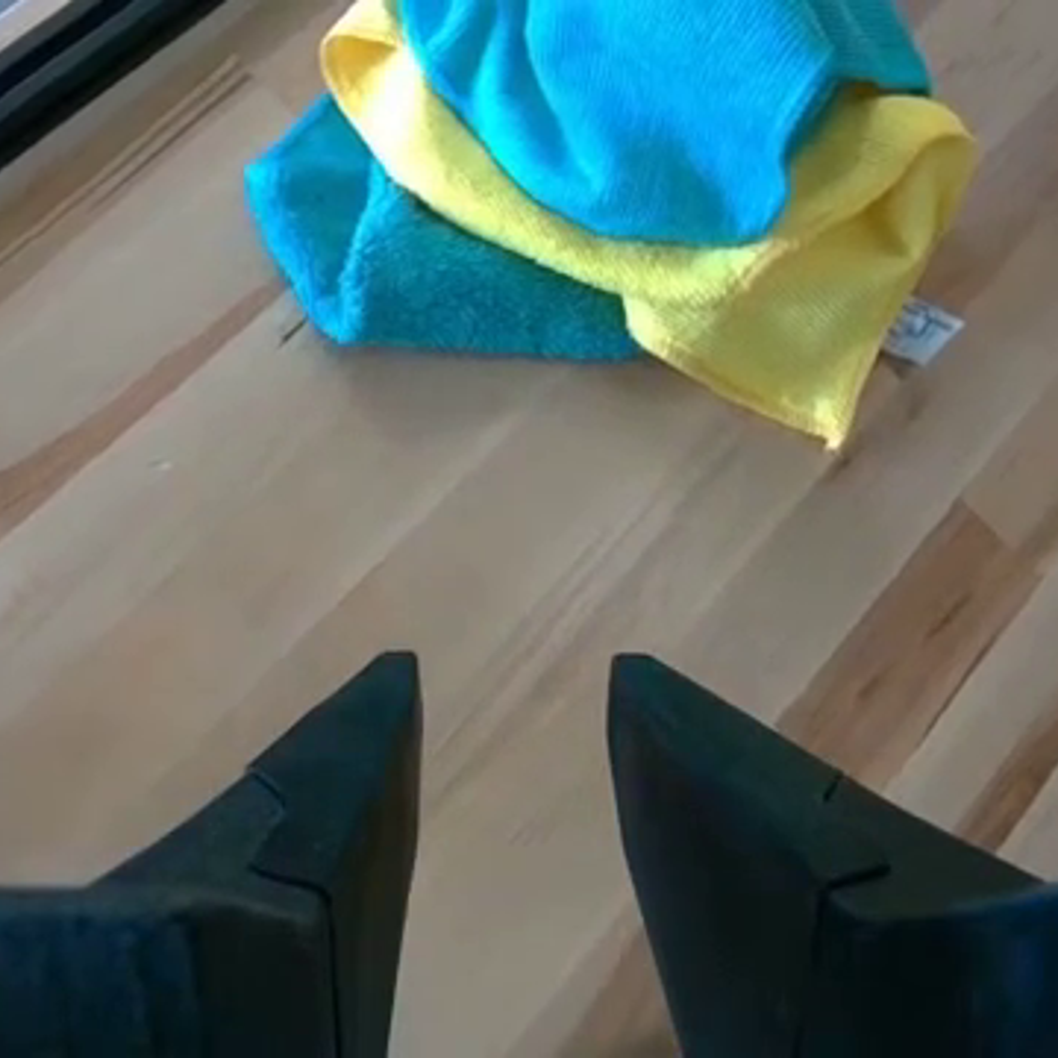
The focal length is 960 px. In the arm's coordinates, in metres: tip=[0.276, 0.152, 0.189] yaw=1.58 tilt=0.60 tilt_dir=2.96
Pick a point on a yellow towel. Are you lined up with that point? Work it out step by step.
Yellow towel: at (762, 312)
Spot straight below the gripper: (393, 744)
Gap right in the picture: about 0.119 m
Gap up in the picture: about 0.140 m
Picture right, in the arm's axes = (cos(yaw), sin(yaw)) = (cos(1.58), sin(1.58)) = (-0.009, 1.000)
Picture up, in the arm's axes = (-sin(yaw), cos(yaw)) = (-1.000, -0.009)
Move = gap right * picture right + gap up * picture up = 0.119 * (-0.009, 1.000) + 0.140 * (-1.000, -0.009) = (-0.141, 0.118) m
New position = tip + move = (0.276, 0.152) + (-0.141, 0.118) = (0.135, 0.270) m
Distance to move = sqrt((-0.141)^2 + 0.118^2) = 0.184 m
Lined up (within 0.02 m)? 0.184 >= 0.02, so no
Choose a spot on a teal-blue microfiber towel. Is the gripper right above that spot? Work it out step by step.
Teal-blue microfiber towel: at (639, 104)
Spot straight below the gripper: (393, 744)
Gap right in the picture: about 0.066 m
Gap up in the picture: about 0.183 m
Picture right, in the arm's axes = (cos(yaw), sin(yaw)) = (cos(1.58), sin(1.58)) = (-0.009, 1.000)
Picture up, in the arm's axes = (-sin(yaw), cos(yaw)) = (-1.000, -0.009)
Move = gap right * picture right + gap up * picture up = 0.066 * (-0.009, 1.000) + 0.183 * (-1.000, -0.009) = (-0.184, 0.064) m
New position = tip + move = (0.276, 0.152) + (-0.184, 0.064) = (0.092, 0.216) m
Distance to move = sqrt((-0.184)^2 + 0.064^2) = 0.195 m
Lined up (within 0.02 m)? 0.195 >= 0.02, so no
